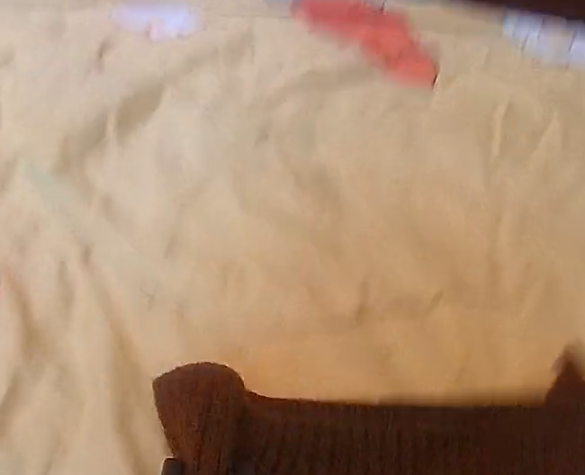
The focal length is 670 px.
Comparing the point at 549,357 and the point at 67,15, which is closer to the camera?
the point at 549,357

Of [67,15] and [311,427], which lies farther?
[67,15]

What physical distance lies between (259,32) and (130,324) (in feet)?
0.873

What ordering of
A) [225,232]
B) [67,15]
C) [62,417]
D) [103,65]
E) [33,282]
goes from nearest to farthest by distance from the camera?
1. [62,417]
2. [33,282]
3. [225,232]
4. [103,65]
5. [67,15]

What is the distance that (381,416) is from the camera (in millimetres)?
187

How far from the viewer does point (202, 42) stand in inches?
15.39

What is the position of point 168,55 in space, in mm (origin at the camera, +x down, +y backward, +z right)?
(-105, -371, -68)

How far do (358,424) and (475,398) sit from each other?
0.051 meters

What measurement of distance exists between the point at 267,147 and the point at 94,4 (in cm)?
21.2

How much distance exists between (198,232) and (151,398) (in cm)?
8.0

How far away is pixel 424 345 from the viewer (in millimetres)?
227

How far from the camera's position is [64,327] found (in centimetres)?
20.3

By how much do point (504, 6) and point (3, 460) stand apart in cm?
258.3

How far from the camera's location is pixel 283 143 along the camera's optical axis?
313 millimetres

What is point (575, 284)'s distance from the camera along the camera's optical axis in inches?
10.69

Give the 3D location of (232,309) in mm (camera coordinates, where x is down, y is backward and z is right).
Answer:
(24, -224, -20)

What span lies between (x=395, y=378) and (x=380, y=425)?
31 mm

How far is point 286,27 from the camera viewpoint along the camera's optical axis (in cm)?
43.5

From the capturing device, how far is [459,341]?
0.758ft

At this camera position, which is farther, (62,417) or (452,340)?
(452,340)

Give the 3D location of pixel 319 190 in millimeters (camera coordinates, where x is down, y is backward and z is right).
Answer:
(-20, -288, 11)

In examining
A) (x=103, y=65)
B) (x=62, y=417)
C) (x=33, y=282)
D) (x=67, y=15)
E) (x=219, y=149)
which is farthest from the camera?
(x=67, y=15)

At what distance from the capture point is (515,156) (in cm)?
35.1
